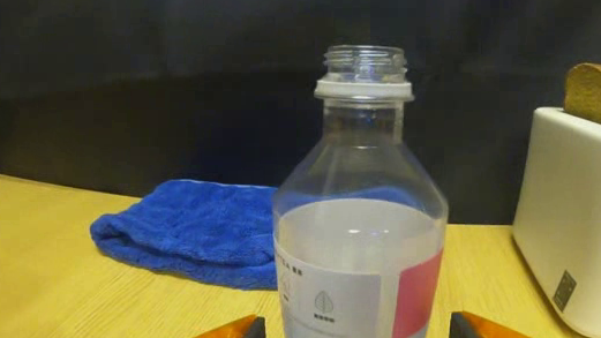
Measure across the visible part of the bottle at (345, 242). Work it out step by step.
Actual size ~ 4.7 cm
Edges: (275, 242), (443, 242)
Apparent size = 443 - 275 = 168 px
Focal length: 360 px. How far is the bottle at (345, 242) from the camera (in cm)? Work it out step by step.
Distance = focal length * actual size / apparent size = 360 * 4.7 / 168 = 10.1 cm
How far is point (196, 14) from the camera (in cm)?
35.1
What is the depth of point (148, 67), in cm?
37.3
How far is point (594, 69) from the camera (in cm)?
22.9
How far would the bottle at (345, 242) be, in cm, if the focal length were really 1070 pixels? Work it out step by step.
Distance = focal length * actual size / apparent size = 1070 * 4.7 / 168 = 29.9 cm
